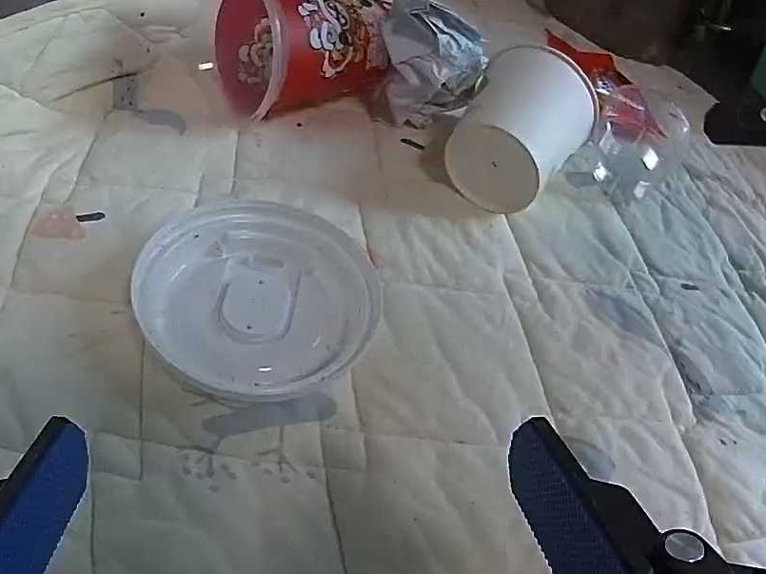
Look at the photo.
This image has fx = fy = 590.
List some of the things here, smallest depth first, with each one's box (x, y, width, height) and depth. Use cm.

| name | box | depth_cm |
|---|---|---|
| clear plastic lid | [131, 201, 250, 202] | 23.8 |
| white paper cup | [444, 45, 153, 168] | 27.2 |

